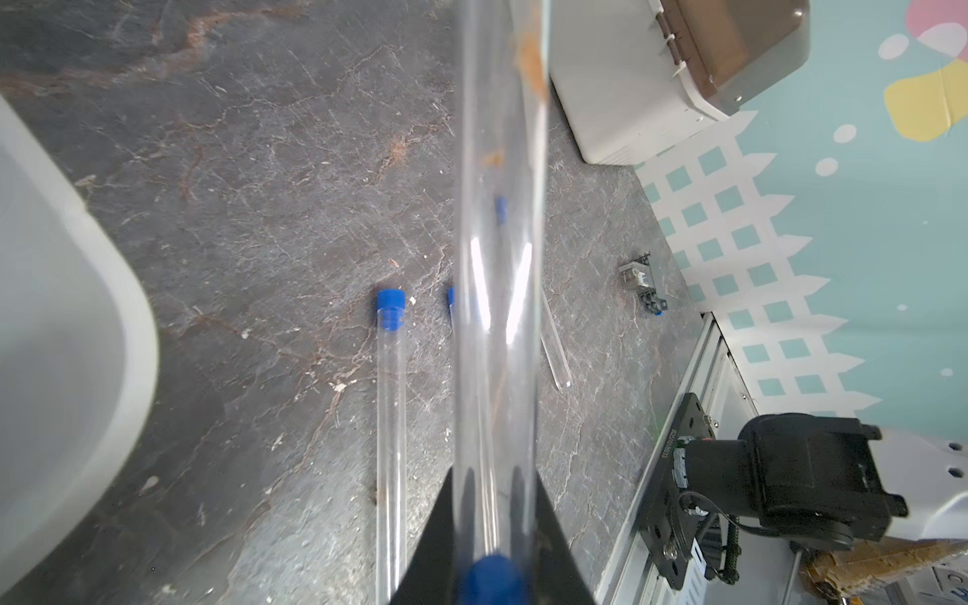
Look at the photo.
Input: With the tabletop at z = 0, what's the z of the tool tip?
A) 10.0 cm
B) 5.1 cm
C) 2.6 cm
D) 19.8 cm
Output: A) 10.0 cm
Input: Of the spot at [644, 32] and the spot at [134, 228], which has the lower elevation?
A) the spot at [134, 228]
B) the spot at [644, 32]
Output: A) the spot at [134, 228]
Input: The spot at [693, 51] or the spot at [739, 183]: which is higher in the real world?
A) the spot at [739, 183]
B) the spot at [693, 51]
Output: B) the spot at [693, 51]
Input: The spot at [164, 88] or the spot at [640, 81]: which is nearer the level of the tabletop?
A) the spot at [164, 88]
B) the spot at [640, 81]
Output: A) the spot at [164, 88]
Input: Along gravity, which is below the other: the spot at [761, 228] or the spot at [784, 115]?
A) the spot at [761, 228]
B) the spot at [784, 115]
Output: A) the spot at [761, 228]
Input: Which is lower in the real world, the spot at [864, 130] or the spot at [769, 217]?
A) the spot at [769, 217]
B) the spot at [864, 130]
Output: A) the spot at [769, 217]
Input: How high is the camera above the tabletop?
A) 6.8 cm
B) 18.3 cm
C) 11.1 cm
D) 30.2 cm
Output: B) 18.3 cm
